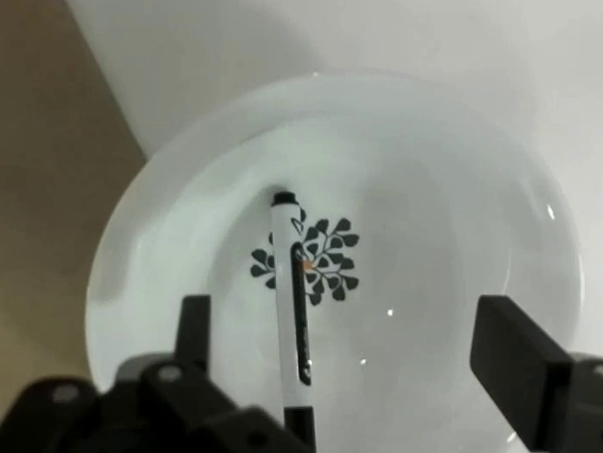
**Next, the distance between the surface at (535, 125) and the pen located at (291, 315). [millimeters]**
~111 mm

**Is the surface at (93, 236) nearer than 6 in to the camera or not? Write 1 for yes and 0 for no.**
0

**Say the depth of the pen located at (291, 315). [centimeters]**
That's 21.8 cm.

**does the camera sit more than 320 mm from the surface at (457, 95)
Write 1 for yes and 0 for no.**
0

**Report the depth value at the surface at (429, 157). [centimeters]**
Depth: 22.4 cm.

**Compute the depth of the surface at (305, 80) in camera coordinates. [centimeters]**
Close to 20.7 cm.

